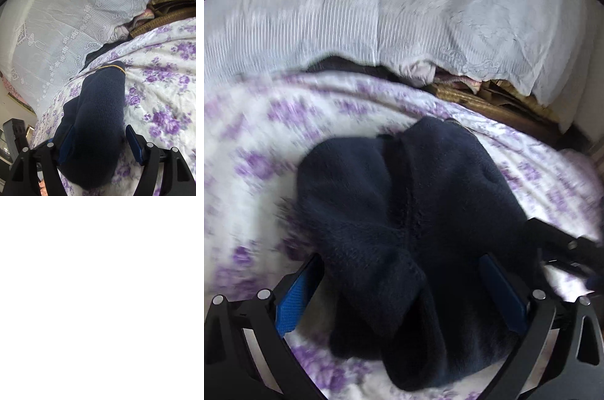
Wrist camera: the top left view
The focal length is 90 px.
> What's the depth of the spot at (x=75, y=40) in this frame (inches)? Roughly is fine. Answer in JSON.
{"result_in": 16}
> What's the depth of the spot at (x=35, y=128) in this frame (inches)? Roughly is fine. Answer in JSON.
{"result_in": 32}
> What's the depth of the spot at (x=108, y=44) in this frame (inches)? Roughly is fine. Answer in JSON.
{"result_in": 16}
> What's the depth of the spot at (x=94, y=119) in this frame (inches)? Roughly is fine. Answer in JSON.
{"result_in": 5}
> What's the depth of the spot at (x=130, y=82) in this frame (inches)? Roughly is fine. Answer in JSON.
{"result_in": 7}
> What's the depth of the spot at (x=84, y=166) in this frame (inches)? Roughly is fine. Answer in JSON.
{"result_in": 3}
